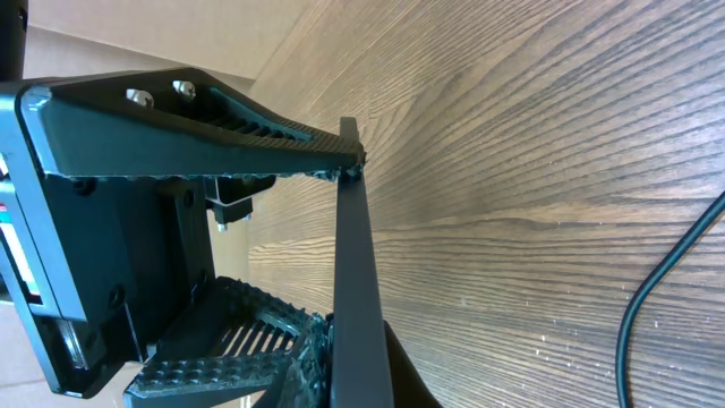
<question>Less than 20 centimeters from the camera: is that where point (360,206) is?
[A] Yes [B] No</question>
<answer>[A] Yes</answer>
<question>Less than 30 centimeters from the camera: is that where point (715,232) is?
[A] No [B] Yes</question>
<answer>[B] Yes</answer>
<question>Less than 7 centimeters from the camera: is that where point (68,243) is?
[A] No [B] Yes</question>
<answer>[A] No</answer>
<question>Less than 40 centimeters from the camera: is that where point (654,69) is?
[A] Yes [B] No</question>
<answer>[A] Yes</answer>
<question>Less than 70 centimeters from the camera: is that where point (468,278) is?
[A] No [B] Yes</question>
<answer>[B] Yes</answer>
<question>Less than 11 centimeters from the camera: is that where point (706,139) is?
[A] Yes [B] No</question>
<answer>[B] No</answer>
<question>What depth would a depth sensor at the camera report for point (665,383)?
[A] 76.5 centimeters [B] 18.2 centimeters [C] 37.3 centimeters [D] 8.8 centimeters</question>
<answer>[B] 18.2 centimeters</answer>
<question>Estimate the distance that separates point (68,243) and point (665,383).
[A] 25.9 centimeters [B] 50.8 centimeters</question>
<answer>[A] 25.9 centimeters</answer>
